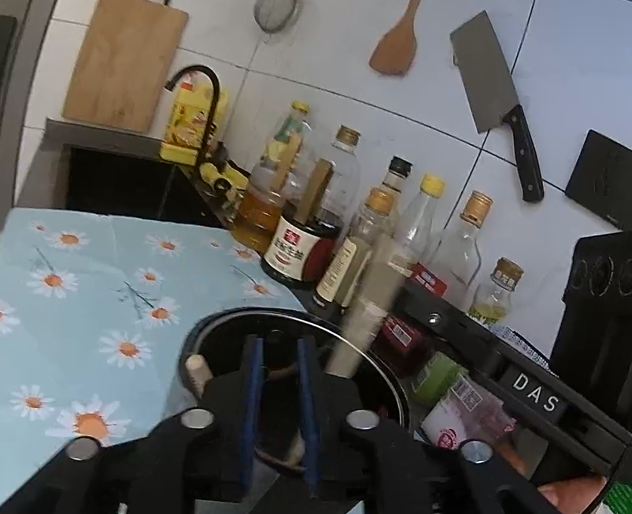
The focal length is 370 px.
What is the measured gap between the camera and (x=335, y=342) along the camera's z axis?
19.6 cm

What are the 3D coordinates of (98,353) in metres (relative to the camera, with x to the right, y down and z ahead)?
(-0.202, 0.092, 0.300)

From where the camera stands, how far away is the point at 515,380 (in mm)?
126

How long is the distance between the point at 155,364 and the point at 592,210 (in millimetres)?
500

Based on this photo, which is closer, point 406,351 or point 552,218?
point 552,218

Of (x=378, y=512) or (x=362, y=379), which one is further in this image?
(x=362, y=379)

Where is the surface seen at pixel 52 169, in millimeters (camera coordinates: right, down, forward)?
(-530, -180, 609)

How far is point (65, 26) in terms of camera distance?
25.88 inches

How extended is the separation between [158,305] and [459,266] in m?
0.362

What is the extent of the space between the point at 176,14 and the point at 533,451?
109.3cm

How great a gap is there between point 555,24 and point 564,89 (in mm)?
106

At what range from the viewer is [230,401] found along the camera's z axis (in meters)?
0.089

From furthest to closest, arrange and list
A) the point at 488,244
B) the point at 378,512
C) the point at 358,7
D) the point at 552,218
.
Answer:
1. the point at 358,7
2. the point at 488,244
3. the point at 552,218
4. the point at 378,512

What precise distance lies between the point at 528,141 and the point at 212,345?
43.6 cm

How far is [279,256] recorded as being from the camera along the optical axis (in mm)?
578

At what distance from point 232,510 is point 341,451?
0.079 metres

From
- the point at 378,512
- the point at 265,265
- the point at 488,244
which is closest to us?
the point at 378,512

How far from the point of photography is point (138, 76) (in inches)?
32.70

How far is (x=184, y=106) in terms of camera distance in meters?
0.914

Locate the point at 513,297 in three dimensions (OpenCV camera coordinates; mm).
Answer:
(251, 51, 426)

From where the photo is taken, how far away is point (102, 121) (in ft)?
2.742

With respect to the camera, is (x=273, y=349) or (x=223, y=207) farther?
(x=223, y=207)

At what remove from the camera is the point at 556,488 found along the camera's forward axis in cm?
13.3
